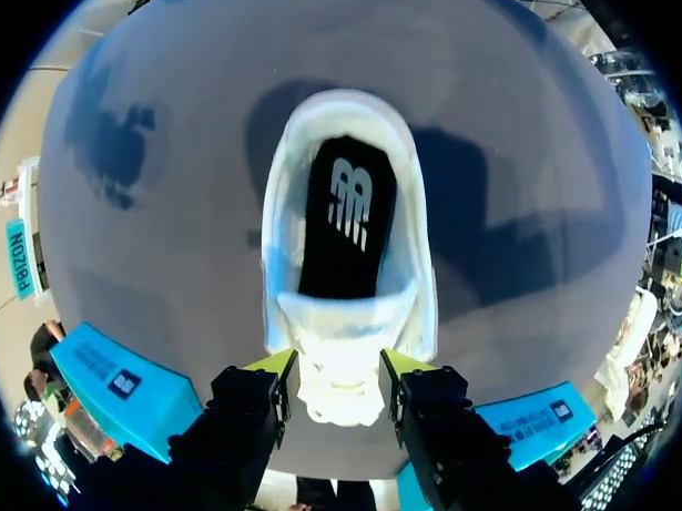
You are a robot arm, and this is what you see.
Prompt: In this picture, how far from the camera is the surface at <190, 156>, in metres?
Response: Approx. 0.184 metres

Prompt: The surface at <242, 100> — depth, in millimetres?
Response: Approx. 168 millimetres

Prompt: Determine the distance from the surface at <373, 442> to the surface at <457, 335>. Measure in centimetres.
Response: Approx. 24.9 centimetres

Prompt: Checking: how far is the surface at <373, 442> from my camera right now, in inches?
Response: Approx. 11.9 inches

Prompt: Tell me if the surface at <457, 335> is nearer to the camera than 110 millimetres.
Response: No

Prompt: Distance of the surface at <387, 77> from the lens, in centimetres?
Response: Approx. 16.0 centimetres

